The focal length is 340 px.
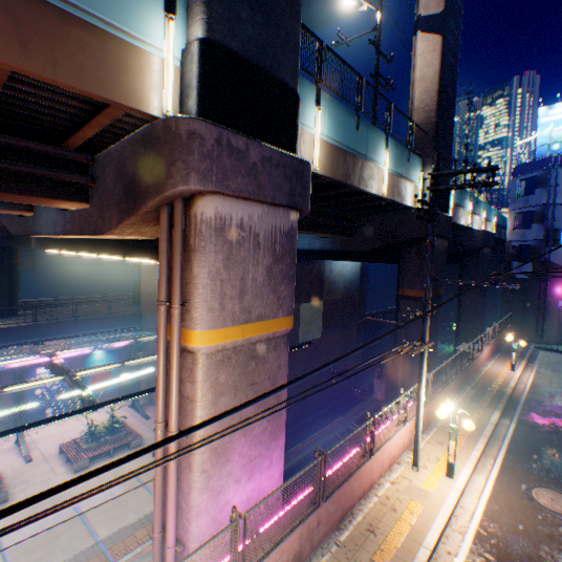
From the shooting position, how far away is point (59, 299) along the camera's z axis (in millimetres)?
40181

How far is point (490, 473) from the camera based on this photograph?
1129cm

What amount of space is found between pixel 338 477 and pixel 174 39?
10786mm

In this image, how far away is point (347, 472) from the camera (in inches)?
358

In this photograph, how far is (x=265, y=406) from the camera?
8631 millimetres

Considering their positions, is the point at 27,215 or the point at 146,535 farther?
the point at 146,535

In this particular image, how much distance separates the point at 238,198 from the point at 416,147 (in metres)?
13.9

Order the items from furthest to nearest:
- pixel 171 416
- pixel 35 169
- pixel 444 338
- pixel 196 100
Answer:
pixel 444 338
pixel 35 169
pixel 171 416
pixel 196 100

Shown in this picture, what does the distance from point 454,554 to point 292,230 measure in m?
8.73

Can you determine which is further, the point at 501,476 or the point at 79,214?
the point at 501,476

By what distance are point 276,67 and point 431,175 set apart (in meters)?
5.51

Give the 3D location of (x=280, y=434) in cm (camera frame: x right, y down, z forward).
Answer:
(-2, 416, 921)

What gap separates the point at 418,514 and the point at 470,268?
23.7 metres

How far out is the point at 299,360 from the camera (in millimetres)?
25718

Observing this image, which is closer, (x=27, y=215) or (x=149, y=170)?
(x=149, y=170)

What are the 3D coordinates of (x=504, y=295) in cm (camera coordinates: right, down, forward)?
(2144, 132, 3232)

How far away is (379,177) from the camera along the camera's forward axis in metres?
13.8

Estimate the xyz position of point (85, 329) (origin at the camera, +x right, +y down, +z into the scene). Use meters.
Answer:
(-14.68, 3.62, 25.18)

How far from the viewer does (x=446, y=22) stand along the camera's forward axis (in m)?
16.4

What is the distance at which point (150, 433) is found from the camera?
916 inches

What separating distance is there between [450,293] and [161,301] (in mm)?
60913

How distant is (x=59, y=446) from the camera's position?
21378mm

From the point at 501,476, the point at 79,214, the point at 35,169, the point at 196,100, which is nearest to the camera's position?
the point at 196,100
